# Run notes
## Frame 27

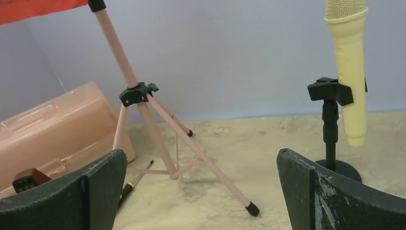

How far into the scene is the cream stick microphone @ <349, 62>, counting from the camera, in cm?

About 35.3 cm from the camera.

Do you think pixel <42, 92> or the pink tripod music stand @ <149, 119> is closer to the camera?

The pink tripod music stand @ <149, 119> is nearer the lens.

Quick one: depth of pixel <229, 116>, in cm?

Roughly 85.1 cm from the viewpoint.

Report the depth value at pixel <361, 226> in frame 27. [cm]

Roughly 6.9 cm from the viewpoint.

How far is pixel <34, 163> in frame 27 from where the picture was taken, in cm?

It's 61.6 cm away.

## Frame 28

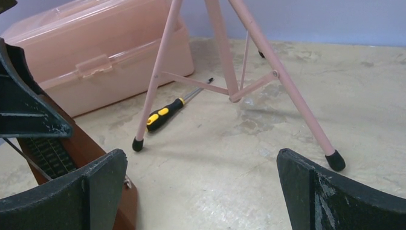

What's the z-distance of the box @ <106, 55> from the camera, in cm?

About 55.5 cm.

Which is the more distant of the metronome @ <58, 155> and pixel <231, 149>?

Pixel <231, 149> is farther.

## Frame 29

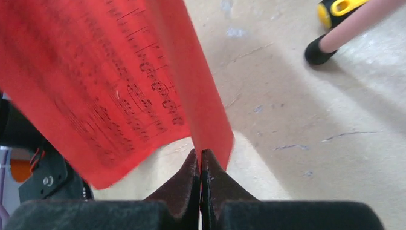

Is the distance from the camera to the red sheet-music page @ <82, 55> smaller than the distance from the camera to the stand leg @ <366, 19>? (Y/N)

N

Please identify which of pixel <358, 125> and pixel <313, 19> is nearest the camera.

Pixel <358, 125> is closest.

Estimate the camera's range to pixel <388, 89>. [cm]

Looks like 19.3 cm.

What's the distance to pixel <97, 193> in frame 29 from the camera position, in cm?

Roughly 31.5 cm from the viewpoint.

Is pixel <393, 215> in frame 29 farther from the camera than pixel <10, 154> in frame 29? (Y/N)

N

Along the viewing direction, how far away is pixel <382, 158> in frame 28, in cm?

Depth: 34.8 cm.

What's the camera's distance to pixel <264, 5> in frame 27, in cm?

Depth: 64.9 cm.

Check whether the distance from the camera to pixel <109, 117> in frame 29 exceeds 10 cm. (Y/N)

Y

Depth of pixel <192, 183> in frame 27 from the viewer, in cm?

Maybe 62.1 cm.

